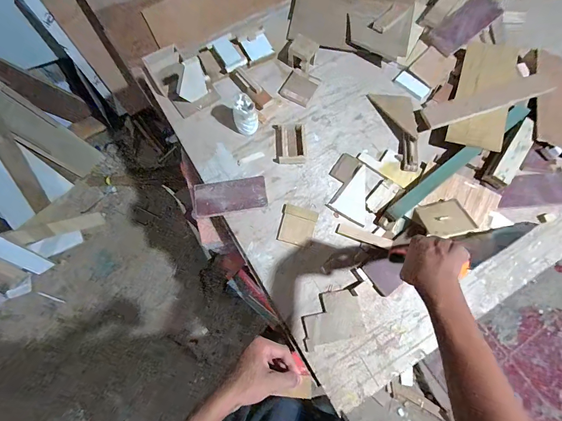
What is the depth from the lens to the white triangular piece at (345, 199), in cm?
81.2
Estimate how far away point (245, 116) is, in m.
0.801
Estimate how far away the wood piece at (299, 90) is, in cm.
92.3
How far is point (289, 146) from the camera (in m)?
0.847
